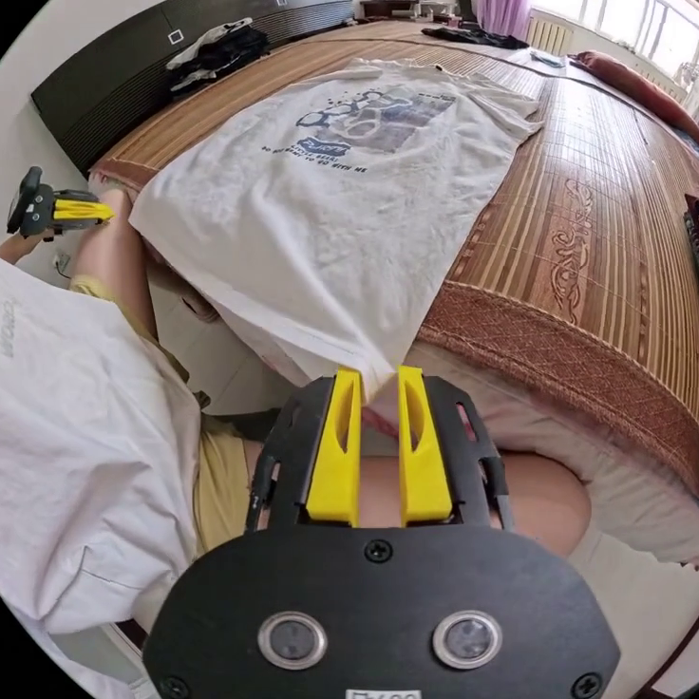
Between the spot at [579, 255] and the spot at [320, 473], the one closer to the camera is the spot at [320, 473].
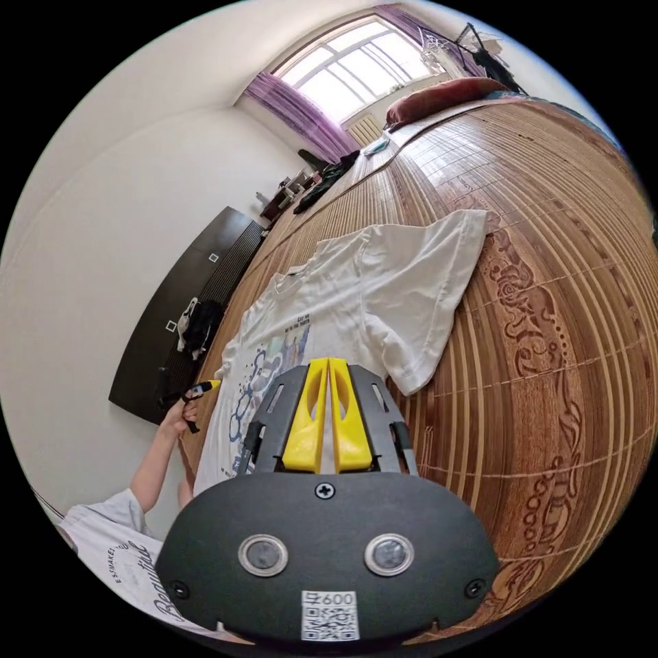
Between the spot at [204, 203] and the spot at [264, 291], the one closer to the camera is the spot at [264, 291].
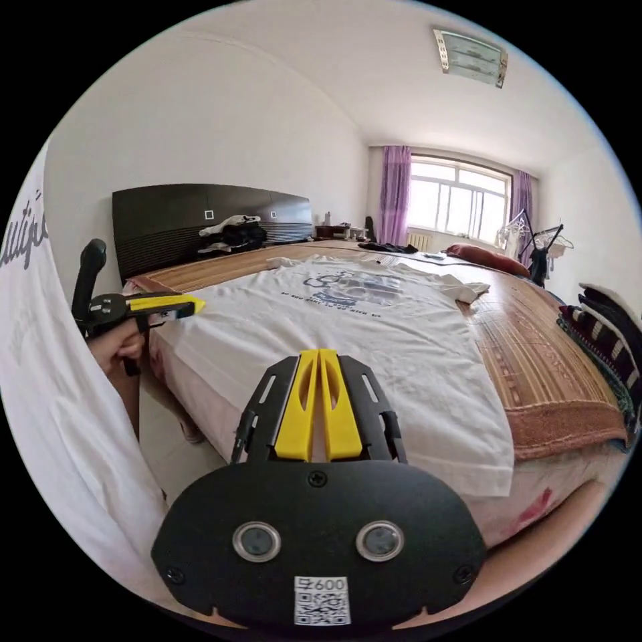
Between the spot at [370, 301] and the spot at [384, 210], the one closer to the camera is the spot at [370, 301].
